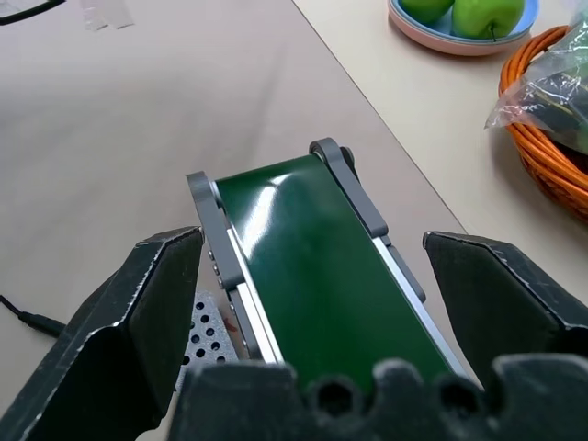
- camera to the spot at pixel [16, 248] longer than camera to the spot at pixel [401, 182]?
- No
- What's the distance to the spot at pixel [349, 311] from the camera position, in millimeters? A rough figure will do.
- Around 198 mm.
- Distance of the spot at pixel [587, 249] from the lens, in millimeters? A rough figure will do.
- Roughly 298 mm.
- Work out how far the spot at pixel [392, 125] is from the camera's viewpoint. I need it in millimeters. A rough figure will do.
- 377 mm, roughly.
